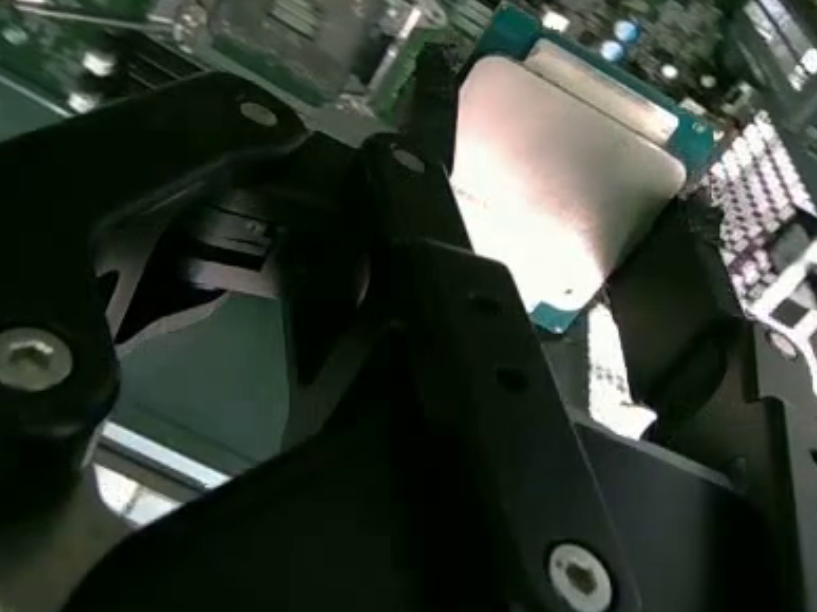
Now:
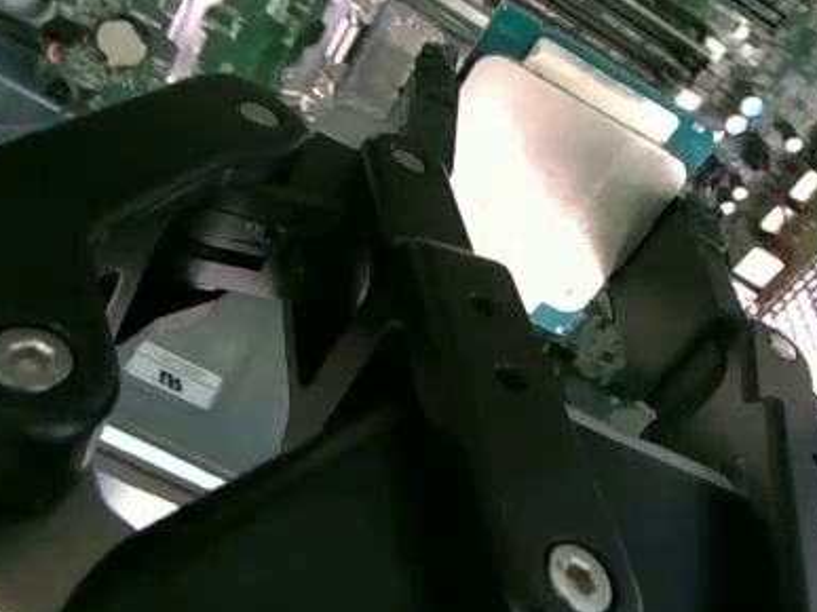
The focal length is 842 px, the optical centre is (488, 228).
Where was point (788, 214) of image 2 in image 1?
hidden
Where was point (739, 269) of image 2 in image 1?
hidden
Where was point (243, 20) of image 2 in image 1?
out of view
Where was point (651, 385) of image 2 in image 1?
on the gripper
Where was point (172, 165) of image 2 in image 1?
on the gripper
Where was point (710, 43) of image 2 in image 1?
out of view
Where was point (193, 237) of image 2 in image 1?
on the gripper
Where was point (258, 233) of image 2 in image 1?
on the gripper
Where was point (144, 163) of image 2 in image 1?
on the gripper
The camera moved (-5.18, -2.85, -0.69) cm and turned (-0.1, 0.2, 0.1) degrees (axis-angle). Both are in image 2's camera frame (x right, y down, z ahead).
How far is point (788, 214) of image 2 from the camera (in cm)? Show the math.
In image 1: hidden, so can't triangulate
Depth: about 34.2 cm
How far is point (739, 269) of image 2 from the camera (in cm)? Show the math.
In image 1: hidden, so can't triangulate
Depth: about 34.1 cm
